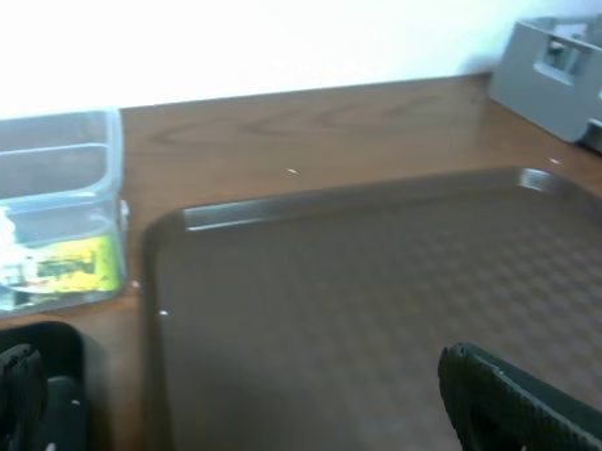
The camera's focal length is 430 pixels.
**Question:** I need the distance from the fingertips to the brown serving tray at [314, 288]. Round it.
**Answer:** about 0.23 m

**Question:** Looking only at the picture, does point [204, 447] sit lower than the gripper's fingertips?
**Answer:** yes

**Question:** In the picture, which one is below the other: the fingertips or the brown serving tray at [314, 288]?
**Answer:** the fingertips

